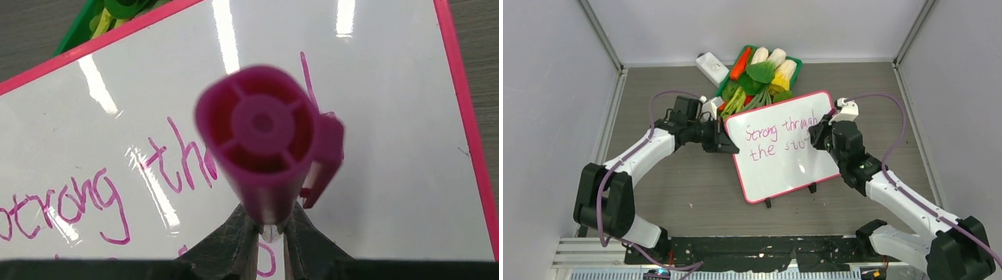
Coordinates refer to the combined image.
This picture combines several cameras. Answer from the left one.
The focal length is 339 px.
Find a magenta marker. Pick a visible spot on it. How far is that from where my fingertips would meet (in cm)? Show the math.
Where the fingertips would meet: at (270, 206), depth ≈ 14.9 cm
Magenta marker: at (263, 140), depth ≈ 6.1 cm
Ahead = object depth − fingertip depth = 6.1 − 14.9 = -8.8 cm
Right of the fingertips ≈ 0.0 cm
Down from the fingertips ≈ -2.2 cm
Distance = √(ahead² + right² + down²) = √((-8.8)² + 0.0² + (-2.2)²) = 9.1 cm
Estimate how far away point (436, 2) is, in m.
0.155
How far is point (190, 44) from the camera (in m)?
0.189
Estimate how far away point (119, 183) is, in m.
0.214
